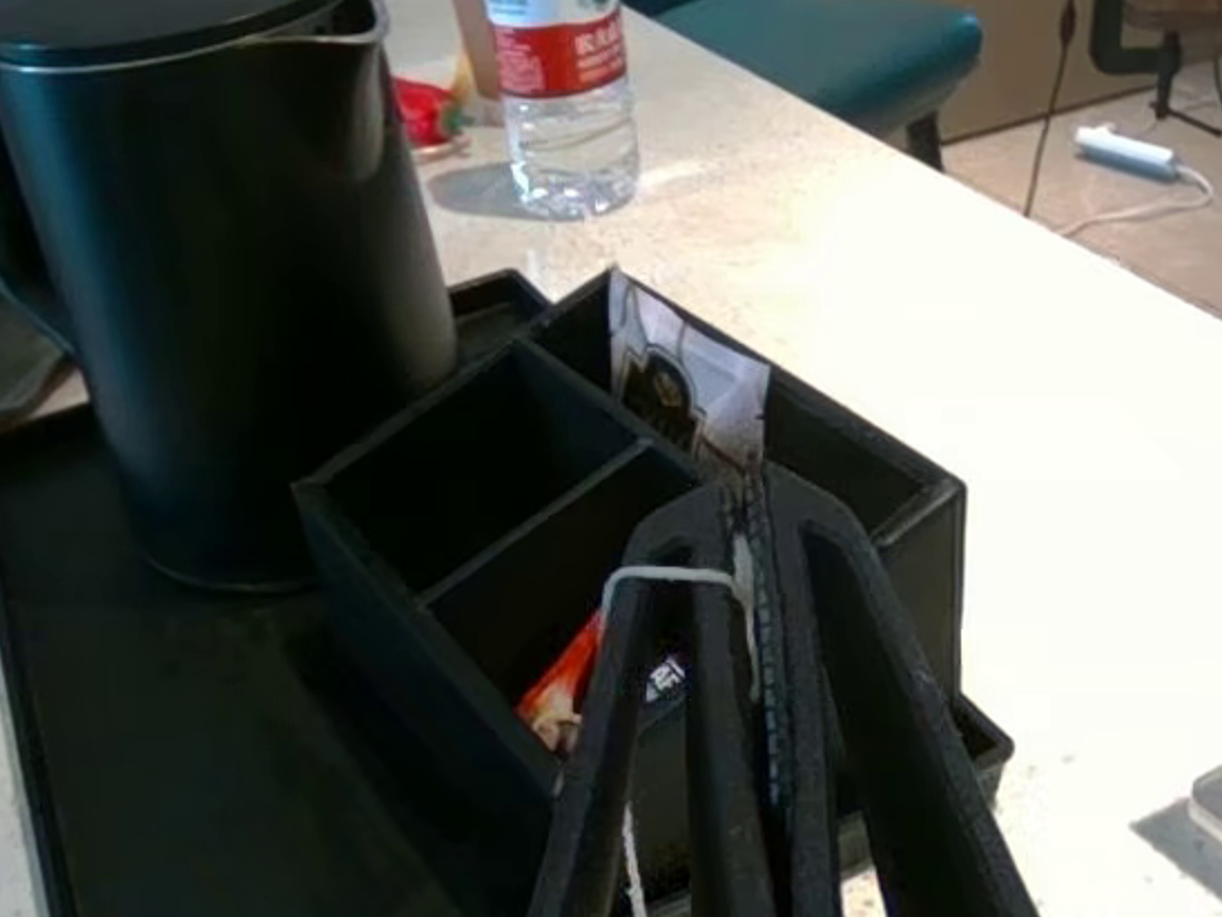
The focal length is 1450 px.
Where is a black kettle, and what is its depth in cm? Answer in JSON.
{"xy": [188, 192], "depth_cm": 42.2}
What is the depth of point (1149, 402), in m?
0.529
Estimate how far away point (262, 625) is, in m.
0.489
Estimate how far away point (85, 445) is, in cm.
60.6
